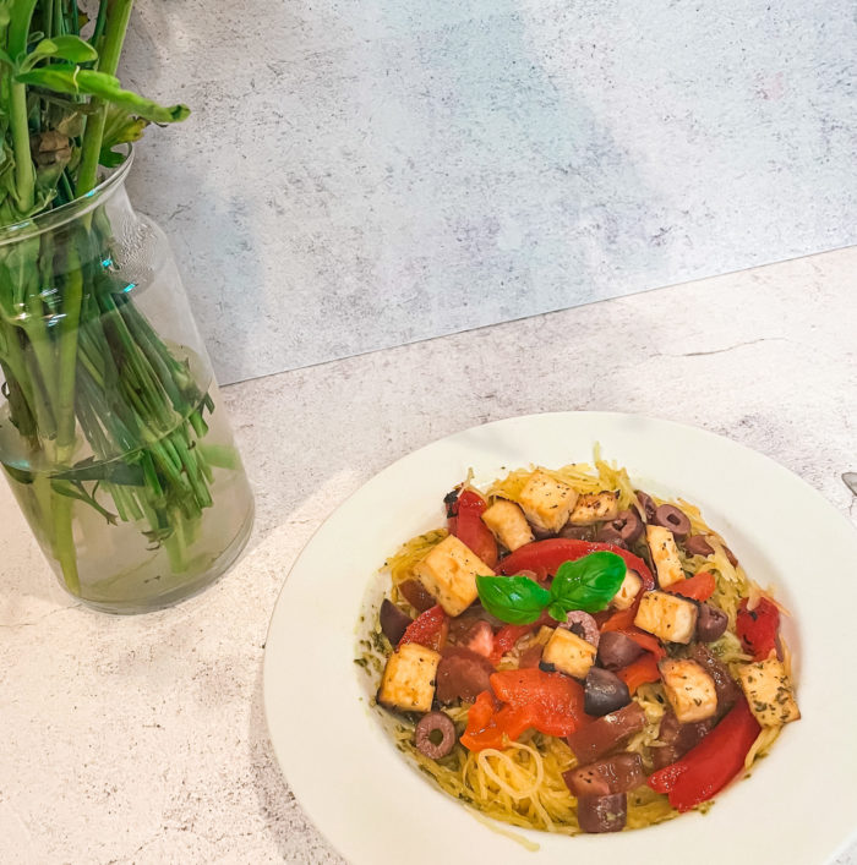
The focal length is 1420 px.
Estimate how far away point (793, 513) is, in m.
0.631
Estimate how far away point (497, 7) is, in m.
0.747
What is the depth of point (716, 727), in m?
0.579
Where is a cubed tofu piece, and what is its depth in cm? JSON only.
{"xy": [452, 574], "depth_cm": 61.9}
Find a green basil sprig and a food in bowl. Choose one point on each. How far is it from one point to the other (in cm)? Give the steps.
Green basil sprig: pixel (561, 595), depth ≈ 59.7 cm
Food in bowl: pixel (578, 653), depth ≈ 58.8 cm
Gap across the image ≈ 2.4 cm
Depth gap = 59.7 - 58.8 = 0.9 cm
Straight-line distance = √(gap across the image² + depth gap²) = √(2.4² + 0.9²) = 2.6 cm
